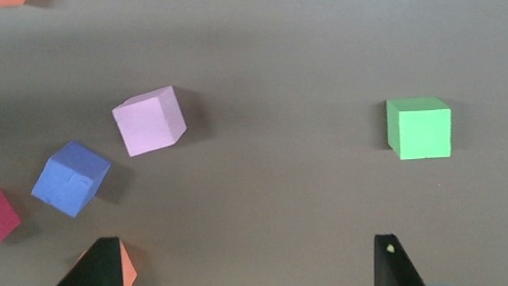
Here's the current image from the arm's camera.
- closest to claw, the pale purple block at <149, 119> or the light blue block at <72, 175>: the pale purple block
